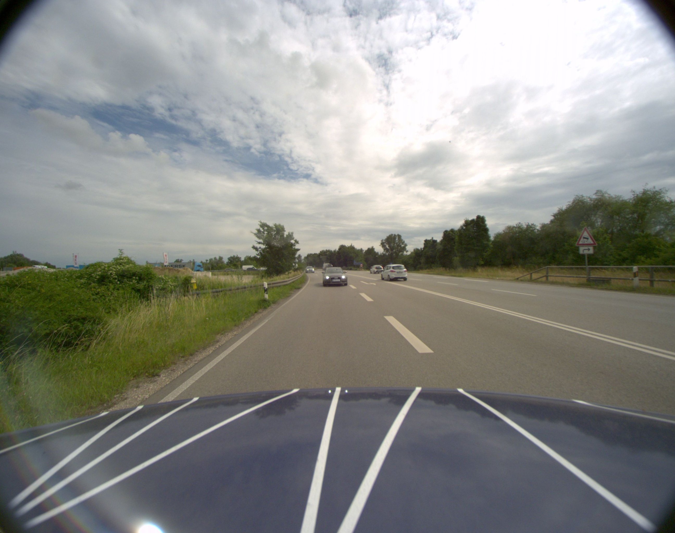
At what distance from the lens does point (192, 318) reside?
286 inches

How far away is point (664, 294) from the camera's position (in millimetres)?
9424

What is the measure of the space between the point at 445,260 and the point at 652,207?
24.0m

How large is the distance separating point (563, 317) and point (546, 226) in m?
35.6

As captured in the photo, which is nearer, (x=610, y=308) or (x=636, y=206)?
(x=610, y=308)

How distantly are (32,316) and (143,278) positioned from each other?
782 cm

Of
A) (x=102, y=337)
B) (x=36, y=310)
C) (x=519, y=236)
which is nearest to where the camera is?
(x=36, y=310)

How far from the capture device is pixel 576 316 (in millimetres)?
6923

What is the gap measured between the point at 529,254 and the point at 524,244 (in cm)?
206

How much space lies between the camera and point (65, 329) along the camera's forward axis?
4.90m

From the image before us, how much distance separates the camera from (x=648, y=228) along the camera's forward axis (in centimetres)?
2488

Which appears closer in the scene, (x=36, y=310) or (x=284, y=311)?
(x=36, y=310)

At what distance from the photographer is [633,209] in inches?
1057

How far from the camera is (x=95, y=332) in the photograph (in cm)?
522

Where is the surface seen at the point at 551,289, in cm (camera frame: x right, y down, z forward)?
(1184, 113, 1321)

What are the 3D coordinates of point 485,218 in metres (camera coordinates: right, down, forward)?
(21.06, -7.31, 34.10)

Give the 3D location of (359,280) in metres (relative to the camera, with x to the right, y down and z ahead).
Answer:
(2.13, 1.22, 24.66)

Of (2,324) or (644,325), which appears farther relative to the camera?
(644,325)

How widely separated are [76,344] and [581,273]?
35.7m

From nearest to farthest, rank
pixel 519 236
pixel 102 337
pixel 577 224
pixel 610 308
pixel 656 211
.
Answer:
pixel 102 337, pixel 610 308, pixel 656 211, pixel 577 224, pixel 519 236

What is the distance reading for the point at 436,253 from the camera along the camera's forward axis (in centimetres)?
5491

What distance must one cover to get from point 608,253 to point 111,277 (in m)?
41.3

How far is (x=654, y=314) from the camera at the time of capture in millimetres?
6969
